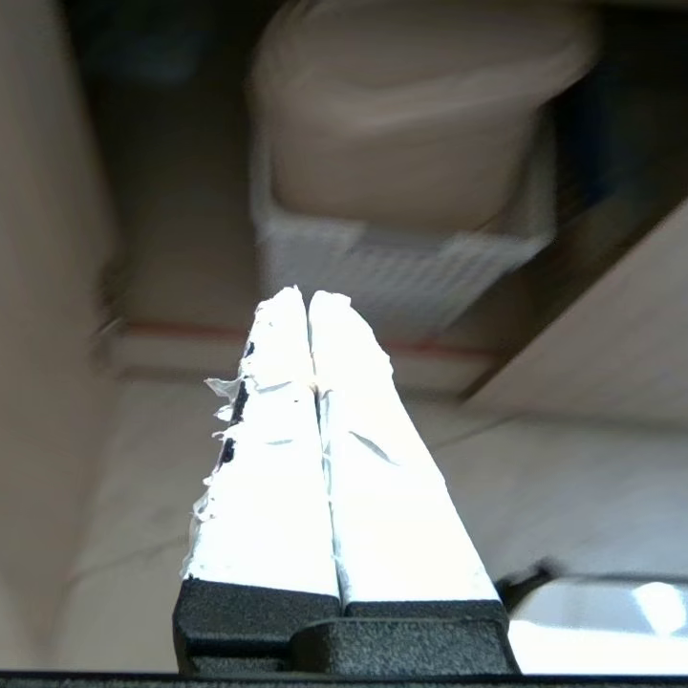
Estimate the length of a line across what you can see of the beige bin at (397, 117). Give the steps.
Real size ≈ 22.2 cm
Edges: (255, 117), (538, 117)
Size in pixels = 538 − 255 = 283 px
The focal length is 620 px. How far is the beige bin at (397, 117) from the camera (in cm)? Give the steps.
Depth = focal length × real size / size in pixels = 620 × 22.2 / 283 = 48.6 cm
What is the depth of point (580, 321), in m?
0.516
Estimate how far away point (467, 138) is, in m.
0.487
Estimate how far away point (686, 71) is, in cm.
60.9
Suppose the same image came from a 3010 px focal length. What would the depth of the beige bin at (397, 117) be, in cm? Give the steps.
Depth = focal length × real size / size in pixels = 3010 × 22.2 / 283 = 236.1 cm
